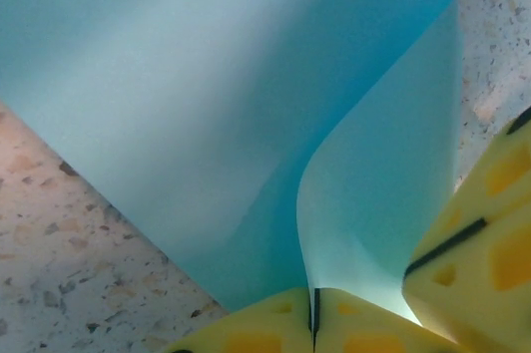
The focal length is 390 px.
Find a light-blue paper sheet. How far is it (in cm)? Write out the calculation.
Location: (249, 85)
Edge pixels: (26, 122), (457, 122)
Apparent span = 457 - 26 = 431 px
Physical span ≈ 10.1 cm
Distance from the camera = focal length · physical span / apparent span = 390 · 10.1 / 431 = 9.1 cm
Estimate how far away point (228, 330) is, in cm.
7.0
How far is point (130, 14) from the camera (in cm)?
7.8
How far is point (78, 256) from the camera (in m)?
0.078
